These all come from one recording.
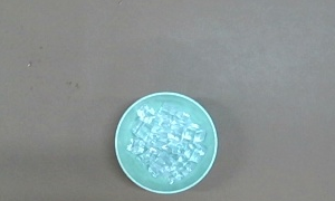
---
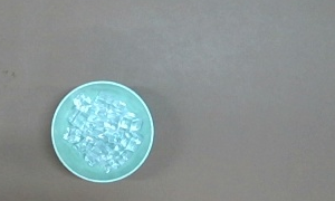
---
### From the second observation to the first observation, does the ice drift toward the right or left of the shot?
right

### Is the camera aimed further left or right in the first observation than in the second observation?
left

